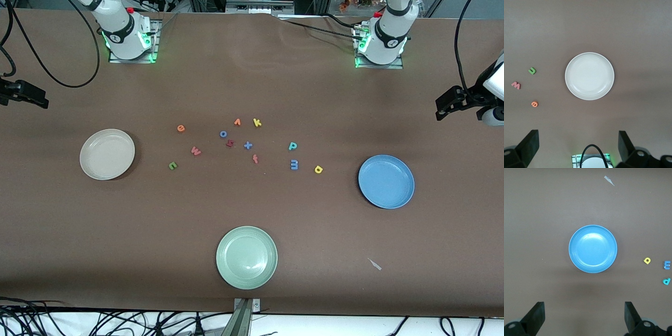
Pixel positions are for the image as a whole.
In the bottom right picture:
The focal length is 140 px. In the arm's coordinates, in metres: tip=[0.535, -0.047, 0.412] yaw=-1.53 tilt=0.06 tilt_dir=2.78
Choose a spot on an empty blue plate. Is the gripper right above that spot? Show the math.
Empty blue plate: at (592, 248)
Going straight down, the gripper lands at: (593, 254)
Error right in the picture ≈ -0.003 m
Error up in the picture ≈ 0.025 m
Picture right, in the arm's axes = (cos(yaw), sin(yaw)) = (cos(-1.53), sin(-1.53)) = (0.041, -0.999)
Picture up, in the arm's axes = (-sin(yaw), cos(yaw)) = (0.999, 0.041)
Move = error right × picture right + error up × picture up = -0.003 × (0.041, -0.999) + 0.025 × (0.999, 0.041) = (0.025, 0.004) m
New position = tip + move = (0.535, -0.047) + (0.025, 0.004) = (0.560, -0.043) m
Length of the move = √(0.025² + 0.004²) = 0.025 m
Lined up (within 0.02 m)? 0.025 ≥ 0.02, so no
